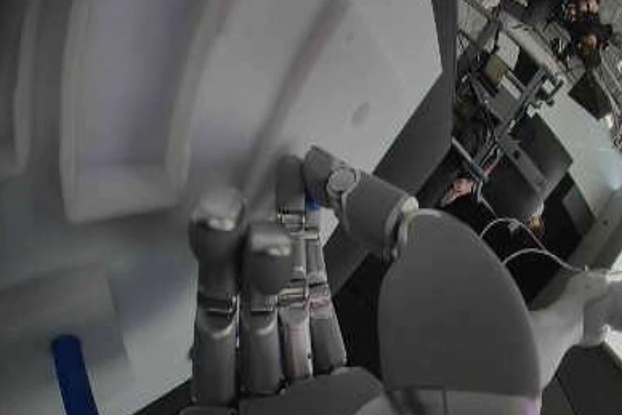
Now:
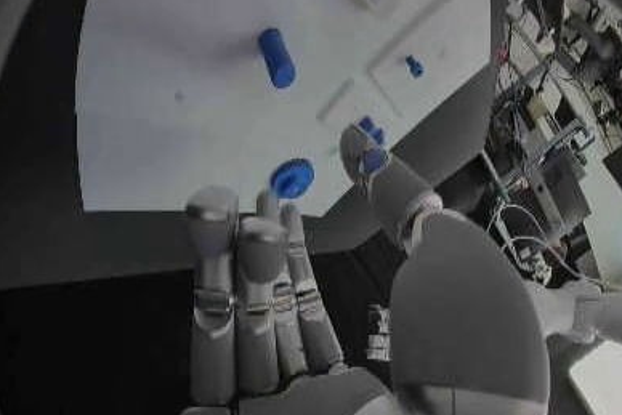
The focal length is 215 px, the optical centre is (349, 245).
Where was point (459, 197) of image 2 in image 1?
[434, 189]
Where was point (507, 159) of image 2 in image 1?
[475, 133]
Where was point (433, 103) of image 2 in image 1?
[372, 162]
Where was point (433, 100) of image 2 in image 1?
[371, 160]
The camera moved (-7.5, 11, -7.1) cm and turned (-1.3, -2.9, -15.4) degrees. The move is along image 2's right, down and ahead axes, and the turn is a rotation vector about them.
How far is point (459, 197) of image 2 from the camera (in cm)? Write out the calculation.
In image 1: (434, 189)
Lens distortion: too large to triangulate
Depth ≈ 135.6 cm
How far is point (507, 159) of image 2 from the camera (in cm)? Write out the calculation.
In image 1: (475, 133)
Lens distortion: too large to triangulate
Depth ≈ 110.5 cm
